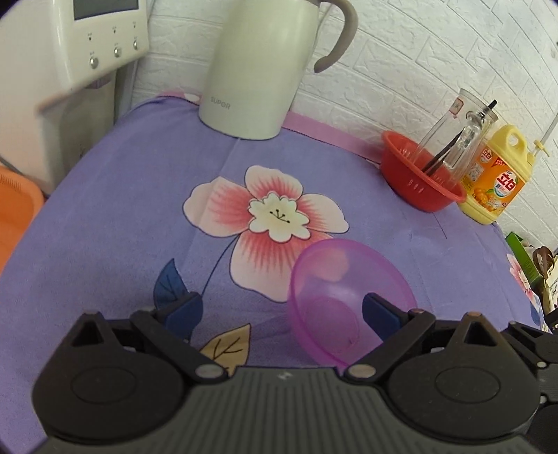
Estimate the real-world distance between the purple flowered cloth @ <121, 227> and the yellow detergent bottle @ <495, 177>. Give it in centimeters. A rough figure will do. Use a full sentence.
The direct distance between the purple flowered cloth @ <121, 227> and the yellow detergent bottle @ <495, 177> works out to 61 centimeters.
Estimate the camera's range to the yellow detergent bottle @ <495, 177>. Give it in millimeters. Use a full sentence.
Looking through the camera, the yellow detergent bottle @ <495, 177> is about 401 millimeters away.
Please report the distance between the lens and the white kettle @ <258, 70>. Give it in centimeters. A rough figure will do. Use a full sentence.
The z-distance from the camera to the white kettle @ <258, 70> is 26 centimeters.
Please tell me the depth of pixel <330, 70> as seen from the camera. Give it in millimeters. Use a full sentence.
The distance between the lens and pixel <330, 70> is 374 millimeters.
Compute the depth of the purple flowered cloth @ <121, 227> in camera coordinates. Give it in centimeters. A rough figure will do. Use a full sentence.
From the viewpoint of this photo, the purple flowered cloth @ <121, 227> is 17 centimeters away.
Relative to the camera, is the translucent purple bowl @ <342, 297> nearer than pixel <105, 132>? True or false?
True
